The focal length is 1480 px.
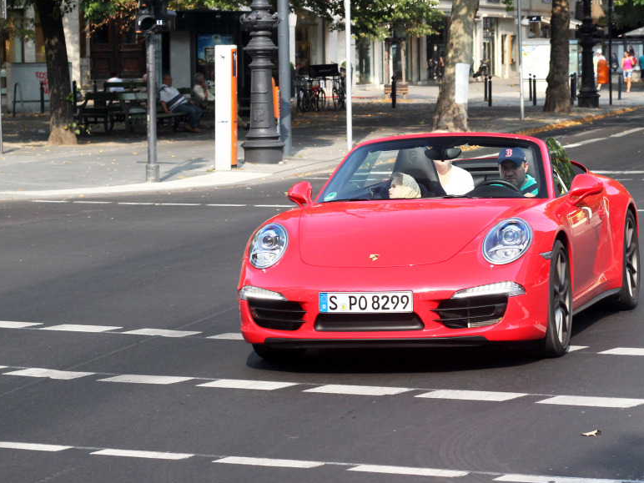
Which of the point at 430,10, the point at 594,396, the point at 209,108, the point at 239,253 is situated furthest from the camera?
the point at 430,10

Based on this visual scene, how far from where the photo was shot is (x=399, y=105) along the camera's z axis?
48.8 metres

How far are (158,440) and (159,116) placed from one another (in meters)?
27.7

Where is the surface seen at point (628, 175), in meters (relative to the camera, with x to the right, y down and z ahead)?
(4.50, -0.97, 21.56)

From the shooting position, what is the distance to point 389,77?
257 feet

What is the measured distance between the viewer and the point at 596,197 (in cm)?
957

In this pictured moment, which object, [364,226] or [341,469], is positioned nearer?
[341,469]

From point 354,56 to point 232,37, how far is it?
36.7 metres

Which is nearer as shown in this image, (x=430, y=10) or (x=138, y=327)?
(x=138, y=327)

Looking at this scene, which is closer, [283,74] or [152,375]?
[152,375]

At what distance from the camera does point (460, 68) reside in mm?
32765

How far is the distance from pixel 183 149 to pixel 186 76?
8.73 metres

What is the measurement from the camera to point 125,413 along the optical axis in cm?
730

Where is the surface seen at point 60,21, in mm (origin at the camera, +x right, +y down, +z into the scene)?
(-5300, -4471, 30369)

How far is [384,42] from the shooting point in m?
75.6

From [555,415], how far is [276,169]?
18.1m

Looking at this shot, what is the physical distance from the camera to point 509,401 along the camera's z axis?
286 inches

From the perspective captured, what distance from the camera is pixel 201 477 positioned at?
596 cm

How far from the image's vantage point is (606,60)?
64046mm

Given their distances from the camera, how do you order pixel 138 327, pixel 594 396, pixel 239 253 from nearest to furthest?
pixel 594 396 < pixel 138 327 < pixel 239 253

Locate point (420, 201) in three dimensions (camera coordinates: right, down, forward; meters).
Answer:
(0.59, -0.24, 8.80)

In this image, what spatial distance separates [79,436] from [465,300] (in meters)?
2.22

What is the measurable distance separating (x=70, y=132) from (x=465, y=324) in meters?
23.6
